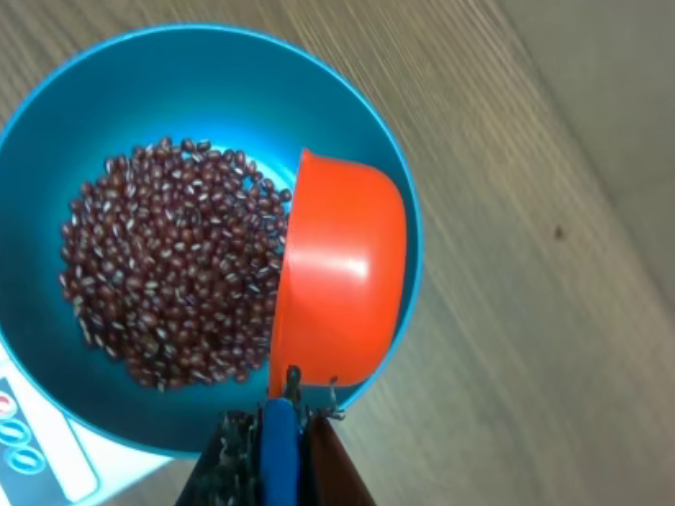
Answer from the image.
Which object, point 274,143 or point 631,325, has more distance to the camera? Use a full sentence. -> Of point 274,143 and point 631,325, the more distant from the viewpoint is point 631,325.
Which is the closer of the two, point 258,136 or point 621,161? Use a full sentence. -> Looking at point 258,136 and point 621,161, the camera sits closer to point 258,136.
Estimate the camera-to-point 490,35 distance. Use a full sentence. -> The camera is separated from point 490,35 by 39.5 cm.
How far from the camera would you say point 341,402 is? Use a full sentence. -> Point 341,402 is at a depth of 20.0 cm.
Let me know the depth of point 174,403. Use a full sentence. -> The distance from the camera to point 174,403 is 22.5 cm.
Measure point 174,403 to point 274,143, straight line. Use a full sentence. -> The vector from point 174,403 to point 274,143 has a length of 13.2 cm.
